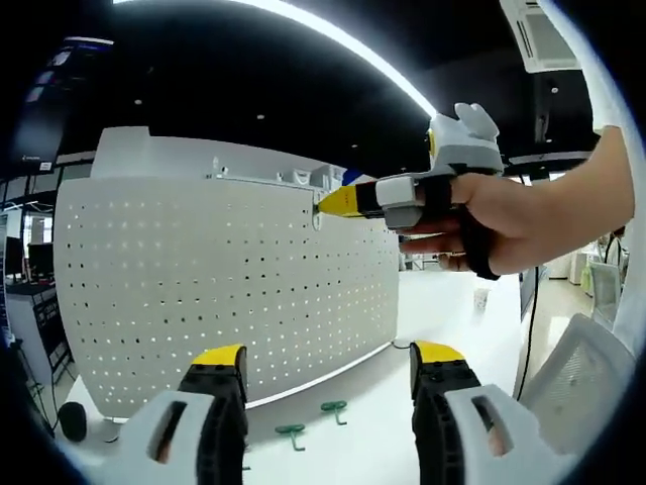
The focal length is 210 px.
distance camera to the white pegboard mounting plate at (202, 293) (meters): 0.25
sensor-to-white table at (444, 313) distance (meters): 0.70
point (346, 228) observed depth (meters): 0.42
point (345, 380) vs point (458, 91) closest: point (345, 380)
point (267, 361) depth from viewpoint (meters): 0.31
